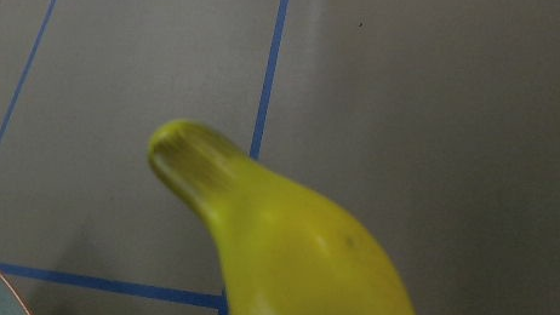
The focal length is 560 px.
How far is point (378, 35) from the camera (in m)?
0.486
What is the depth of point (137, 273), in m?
0.508
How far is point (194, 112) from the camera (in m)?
0.560
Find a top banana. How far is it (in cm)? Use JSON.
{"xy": [318, 298], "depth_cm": 11.2}
